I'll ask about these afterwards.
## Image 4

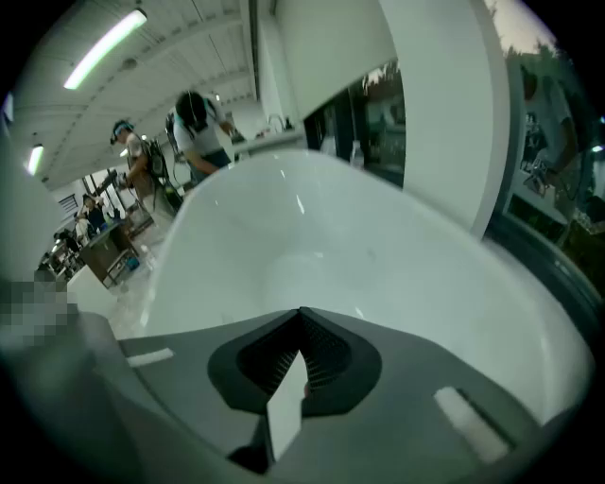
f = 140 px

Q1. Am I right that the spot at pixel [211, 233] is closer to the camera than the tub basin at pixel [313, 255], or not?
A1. yes

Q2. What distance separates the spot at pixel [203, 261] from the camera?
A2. About 46.1 cm.

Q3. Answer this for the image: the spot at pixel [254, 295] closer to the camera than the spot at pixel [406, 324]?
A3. no

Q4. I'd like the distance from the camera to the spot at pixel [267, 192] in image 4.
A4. It's about 78.3 cm away.

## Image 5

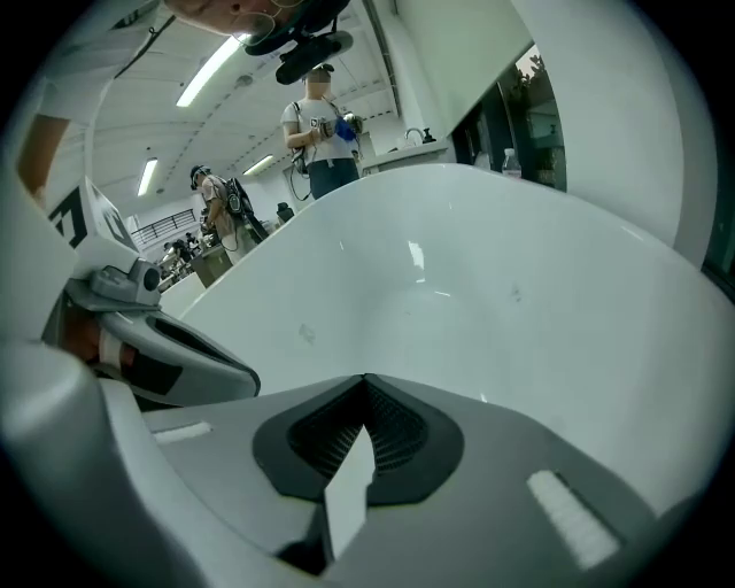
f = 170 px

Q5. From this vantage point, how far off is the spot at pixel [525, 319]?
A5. 28.1 cm, roughly.

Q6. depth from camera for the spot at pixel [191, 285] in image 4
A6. Depth: 34.5 cm.

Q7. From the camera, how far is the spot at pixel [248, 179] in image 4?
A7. That's 75.7 cm.

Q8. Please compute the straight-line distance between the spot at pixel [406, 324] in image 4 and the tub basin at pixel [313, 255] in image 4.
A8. Straight line: 53.1 cm.

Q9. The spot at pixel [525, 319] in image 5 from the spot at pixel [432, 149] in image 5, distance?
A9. They're about 98.9 cm apart.

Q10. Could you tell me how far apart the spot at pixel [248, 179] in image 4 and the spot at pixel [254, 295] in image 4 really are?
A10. Just about 63.1 cm.

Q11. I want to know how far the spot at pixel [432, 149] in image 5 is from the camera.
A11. About 78.1 cm.

